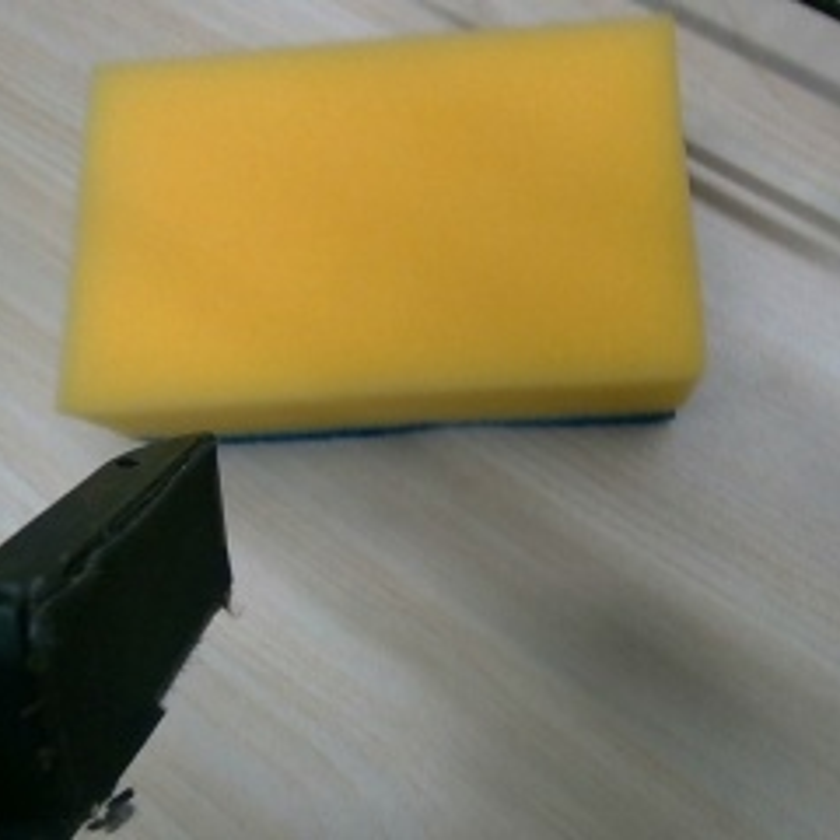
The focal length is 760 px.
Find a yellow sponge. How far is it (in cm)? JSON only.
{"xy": [386, 239], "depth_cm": 13.1}
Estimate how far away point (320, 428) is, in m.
0.14
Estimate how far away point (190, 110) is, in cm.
13.9
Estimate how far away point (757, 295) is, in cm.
15.9
